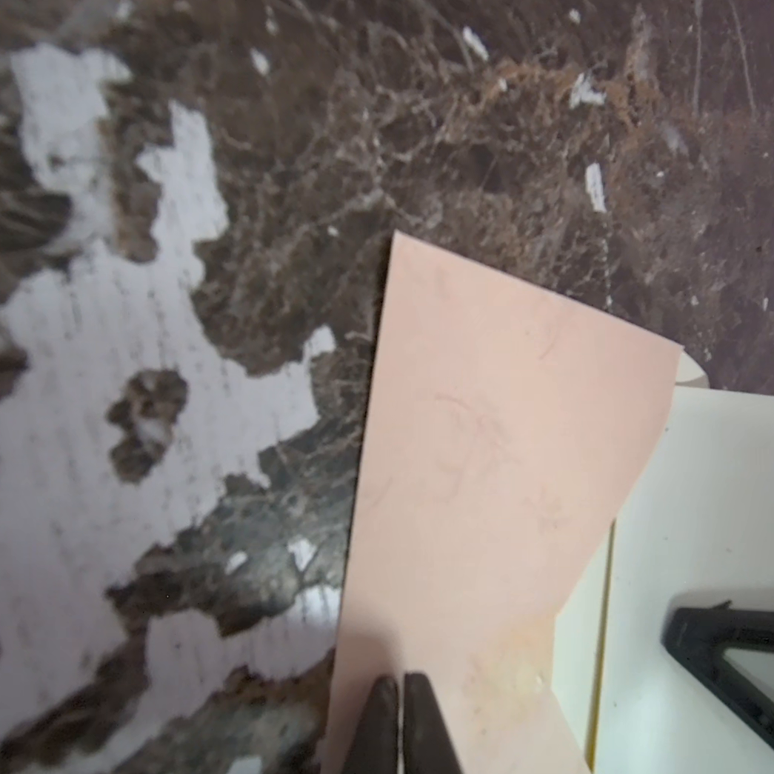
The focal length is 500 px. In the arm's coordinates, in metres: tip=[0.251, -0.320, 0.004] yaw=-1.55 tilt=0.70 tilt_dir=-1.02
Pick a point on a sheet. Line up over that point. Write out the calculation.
Sheet: at (521, 389)
Going straight down, the gripper lands at: (381, 694)
Offset right in the picture ≈ 0.038 m
Offset up in the picture ≈ 0.053 m
Picture right, in the arm's axes = (cos(yaw), sin(yaw)) = (cos(-1.55), sin(-1.55)) = (0.021, -1.000)
Picture up, in the arm's axes = (-sin(yaw), cos(yaw)) = (1.000, 0.021)
Move = offset right × picture right + offset up × picture up = 0.038 × (0.021, -1.000) + 0.053 × (1.000, 0.021) = (0.054, -0.037) m
Target = tip + move = (0.251, -0.320) + (0.054, -0.037) = (0.305, -0.357) m
Distance to move = √(0.054² + (-0.037)²) = 0.065 m
Lined up before the move (within 0.02 m)? 0.065 ≥ 0.02, so no
